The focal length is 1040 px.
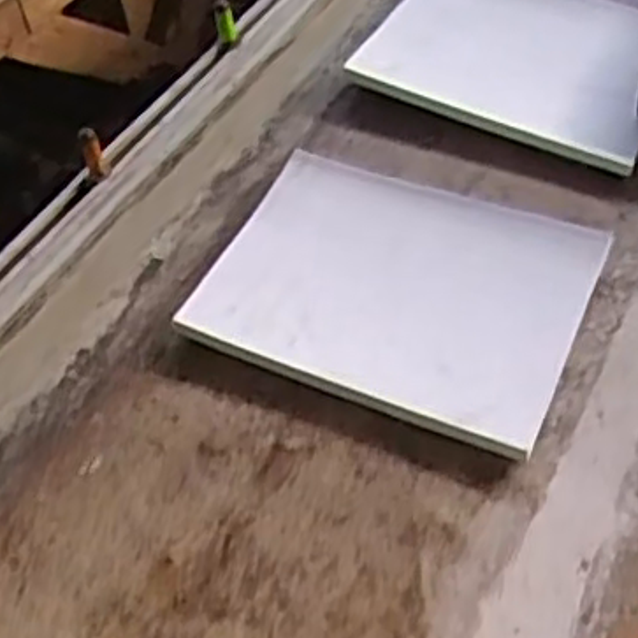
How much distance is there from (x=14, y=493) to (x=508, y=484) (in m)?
0.327

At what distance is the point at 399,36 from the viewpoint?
37.17 inches

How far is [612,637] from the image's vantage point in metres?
0.592

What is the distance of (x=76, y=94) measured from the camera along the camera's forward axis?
4.548ft

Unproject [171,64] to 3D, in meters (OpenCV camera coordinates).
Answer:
(-0.212, -0.368, 1.517)

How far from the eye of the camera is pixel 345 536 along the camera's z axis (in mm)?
661

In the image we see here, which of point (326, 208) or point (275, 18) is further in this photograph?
point (275, 18)

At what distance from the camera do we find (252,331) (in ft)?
2.463

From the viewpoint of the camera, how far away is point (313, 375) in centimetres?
73.1

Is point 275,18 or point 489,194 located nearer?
point 489,194

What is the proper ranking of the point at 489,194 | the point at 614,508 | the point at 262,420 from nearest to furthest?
the point at 614,508
the point at 262,420
the point at 489,194

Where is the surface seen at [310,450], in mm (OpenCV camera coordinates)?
(-5, 88, 702)

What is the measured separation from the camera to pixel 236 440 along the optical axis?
71.1 centimetres

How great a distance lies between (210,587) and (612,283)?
356 millimetres

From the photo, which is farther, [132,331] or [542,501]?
[132,331]

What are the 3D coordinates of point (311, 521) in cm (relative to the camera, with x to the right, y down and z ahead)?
(-0.4, 12.9, 67.3)

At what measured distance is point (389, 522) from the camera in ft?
2.170

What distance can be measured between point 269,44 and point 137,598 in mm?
509

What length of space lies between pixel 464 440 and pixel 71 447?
0.266 meters

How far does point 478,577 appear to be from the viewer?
2.059ft

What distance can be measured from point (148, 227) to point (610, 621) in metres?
0.486

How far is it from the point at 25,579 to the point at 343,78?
495mm

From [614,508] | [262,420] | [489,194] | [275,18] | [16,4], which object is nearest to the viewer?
[614,508]
